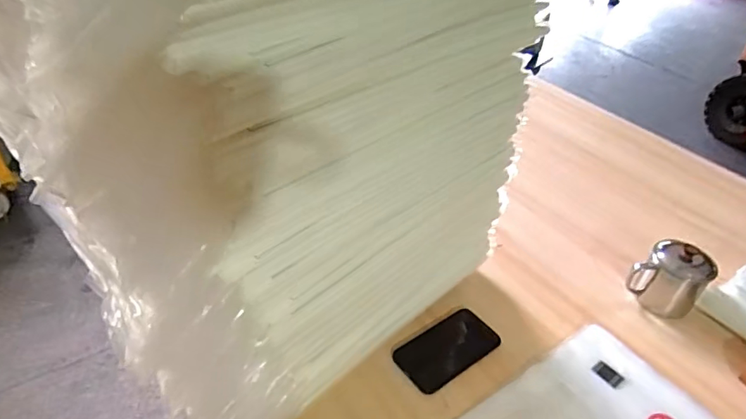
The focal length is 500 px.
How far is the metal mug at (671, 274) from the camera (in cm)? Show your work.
Edges: (694, 245), (644, 309)
Actual size: about 12.6 cm
Size in pixels = sqrt((694 - 644)^2 + (309 - 245)^2) = 81 px
Distance from the camera = focal length * actual size / size in pixels = 500 * 12.6 / 81 = 77.8 cm
